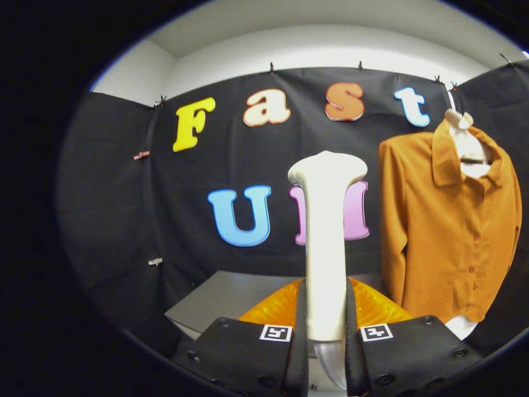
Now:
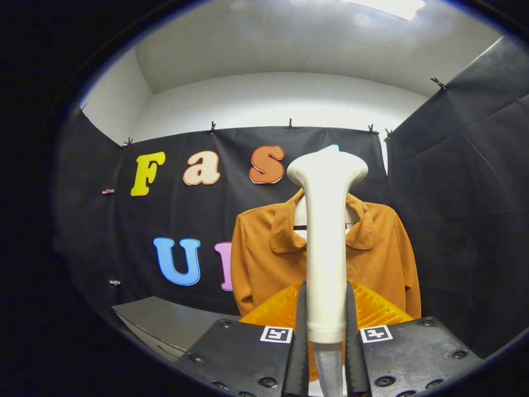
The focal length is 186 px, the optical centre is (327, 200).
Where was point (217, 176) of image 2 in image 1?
[287, 113]
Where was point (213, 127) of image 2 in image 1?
[273, 67]
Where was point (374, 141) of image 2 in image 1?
[442, 90]
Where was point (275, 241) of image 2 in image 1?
[439, 172]
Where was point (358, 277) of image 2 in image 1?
[494, 213]
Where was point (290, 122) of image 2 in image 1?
[359, 64]
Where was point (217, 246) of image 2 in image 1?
[292, 191]
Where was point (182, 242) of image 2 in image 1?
[247, 191]
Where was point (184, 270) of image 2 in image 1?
[249, 226]
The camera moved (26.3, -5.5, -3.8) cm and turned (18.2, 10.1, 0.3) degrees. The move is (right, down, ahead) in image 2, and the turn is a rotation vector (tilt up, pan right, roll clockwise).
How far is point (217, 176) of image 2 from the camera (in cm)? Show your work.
Match in image 1: (287, 113)
Lens distortion: too large to triangulate
Estimated depth: about 87.5 cm
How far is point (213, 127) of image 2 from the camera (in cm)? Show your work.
Match in image 1: (273, 67)
Lens distortion: too large to triangulate
Estimated depth: about 93.1 cm
